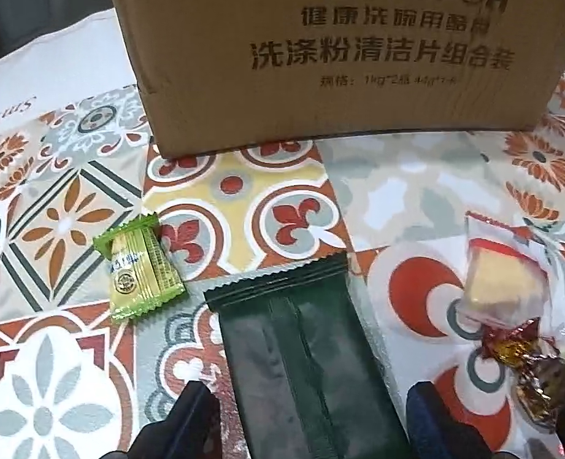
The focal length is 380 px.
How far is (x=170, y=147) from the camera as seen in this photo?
18.4 cm

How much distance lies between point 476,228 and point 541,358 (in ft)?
0.222

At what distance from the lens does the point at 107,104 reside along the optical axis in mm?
248

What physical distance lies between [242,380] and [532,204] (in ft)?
0.538

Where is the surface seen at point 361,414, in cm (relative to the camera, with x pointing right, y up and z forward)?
(2.3, -5.5, 10.2)

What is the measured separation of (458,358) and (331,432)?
56mm

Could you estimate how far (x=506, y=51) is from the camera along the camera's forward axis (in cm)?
15.5

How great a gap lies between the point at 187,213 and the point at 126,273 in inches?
1.69

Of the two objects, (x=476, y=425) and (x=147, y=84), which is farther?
(x=147, y=84)

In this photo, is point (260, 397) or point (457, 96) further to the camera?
point (457, 96)

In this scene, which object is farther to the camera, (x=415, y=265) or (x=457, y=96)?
(x=457, y=96)

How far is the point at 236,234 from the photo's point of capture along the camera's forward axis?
160mm

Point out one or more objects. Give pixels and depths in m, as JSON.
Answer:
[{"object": "dark green wrapped bar", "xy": [314, 397], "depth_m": 0.106}, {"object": "small lime-green sachet", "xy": [139, 267], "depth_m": 0.139}]

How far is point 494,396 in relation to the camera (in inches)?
4.29

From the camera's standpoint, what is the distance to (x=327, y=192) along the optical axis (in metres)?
0.173

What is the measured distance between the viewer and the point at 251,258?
0.152 m

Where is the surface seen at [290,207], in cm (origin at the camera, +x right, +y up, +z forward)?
(0.3, 1.0, 16.8)

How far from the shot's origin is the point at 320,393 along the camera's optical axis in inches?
4.21
